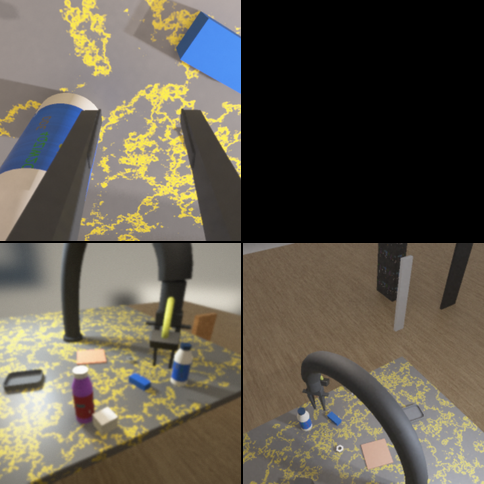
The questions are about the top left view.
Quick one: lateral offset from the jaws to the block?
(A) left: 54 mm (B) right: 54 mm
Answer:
(B)
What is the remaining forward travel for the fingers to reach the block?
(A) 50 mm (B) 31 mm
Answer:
(A)
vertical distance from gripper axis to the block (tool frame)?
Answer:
Up: 7 mm
